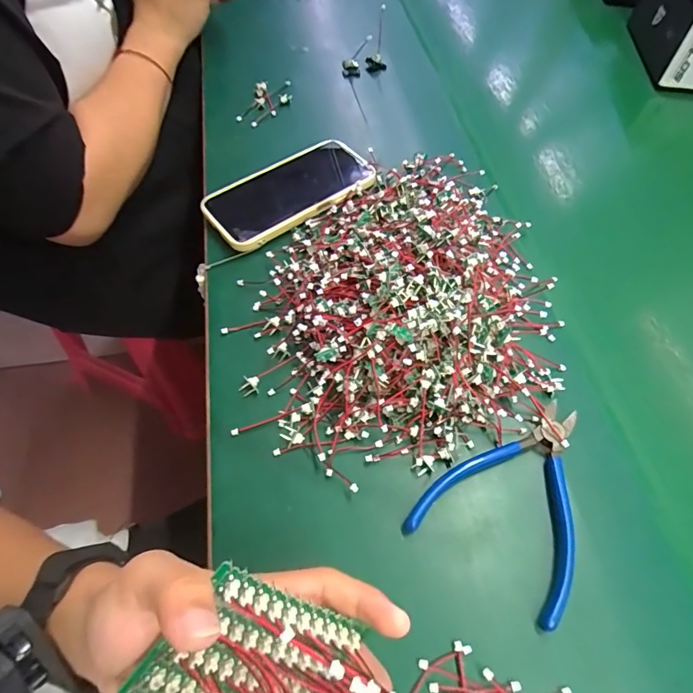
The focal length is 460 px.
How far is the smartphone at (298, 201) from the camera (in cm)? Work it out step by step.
Edge pixels: (215, 230), (362, 157)
True size across the view ≈ 16.1 cm
Apparent size = √((362 − 215)² + (230 − 157)²) = 164 px
Depth = focal length × true size / apparent size = 460 × 16.1 / 164 = 45.2 cm
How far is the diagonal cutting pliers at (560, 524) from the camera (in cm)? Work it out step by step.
Edge pixels: (551, 401), (551, 631)
True size across the view ≈ 15.8 cm
Apparent size = 631 − 401 = 230 px
Depth = focal length × true size / apparent size = 460 × 15.8 / 230 = 31.6 cm
